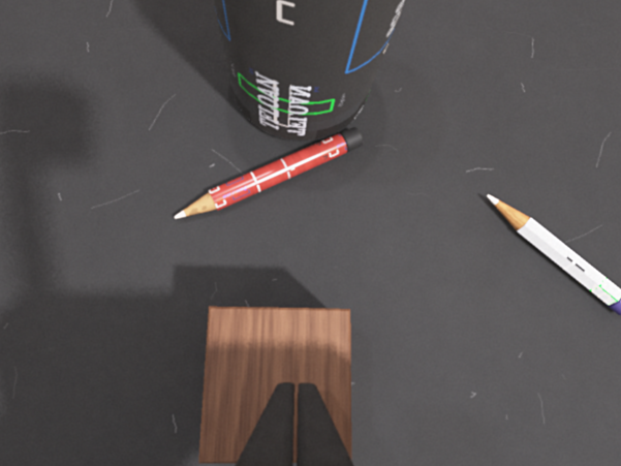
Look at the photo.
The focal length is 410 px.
In this picture, how far from the camera is pixel 608,390?
Answer:
Maybe 194 mm.
How far is the cube @ 267,361 from where the picture was taken?
Answer:
It's roughly 138 mm from the lens.
Does the pencil @ 567,259 fall at a range of less than 91 mm from the camera?
Answer:
no
how far between the pen @ 276,173 and the cube @ 267,361
Answer:
It's about 93 mm.
